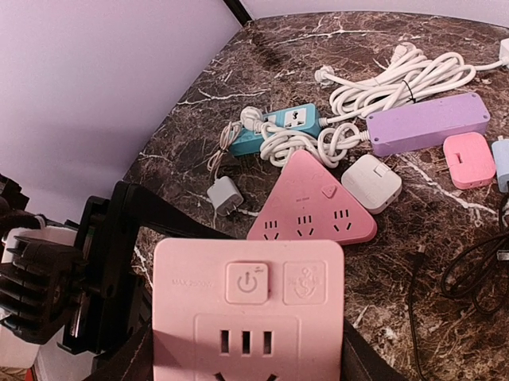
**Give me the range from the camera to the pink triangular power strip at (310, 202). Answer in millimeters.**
297 mm

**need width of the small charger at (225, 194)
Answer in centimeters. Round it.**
4 cm

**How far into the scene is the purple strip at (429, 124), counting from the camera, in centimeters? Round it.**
26 cm

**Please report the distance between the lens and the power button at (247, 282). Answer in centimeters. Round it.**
8 cm

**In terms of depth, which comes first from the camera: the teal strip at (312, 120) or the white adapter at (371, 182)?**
the white adapter

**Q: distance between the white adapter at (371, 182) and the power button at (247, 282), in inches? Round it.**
10 in

